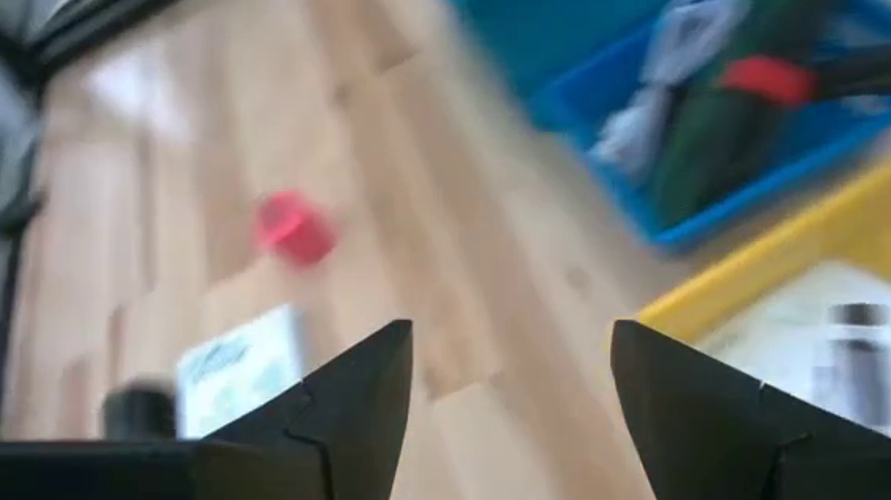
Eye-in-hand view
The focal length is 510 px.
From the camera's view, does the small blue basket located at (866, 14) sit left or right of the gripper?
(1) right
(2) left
1
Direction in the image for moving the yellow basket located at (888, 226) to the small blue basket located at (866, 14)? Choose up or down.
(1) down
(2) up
2
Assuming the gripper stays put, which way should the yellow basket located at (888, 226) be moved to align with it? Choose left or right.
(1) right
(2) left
2
